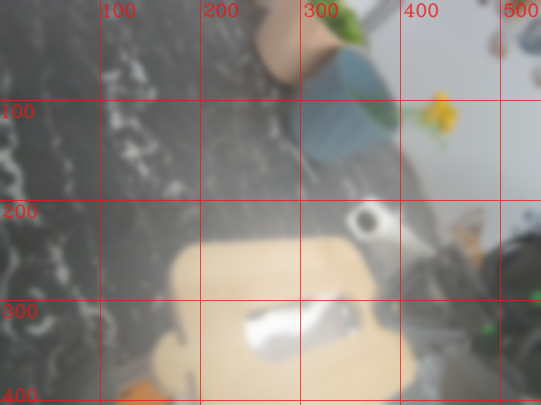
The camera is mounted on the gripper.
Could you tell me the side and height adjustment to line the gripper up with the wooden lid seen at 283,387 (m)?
0.001 m left; 0.081 m down
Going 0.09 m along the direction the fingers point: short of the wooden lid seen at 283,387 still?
Nope
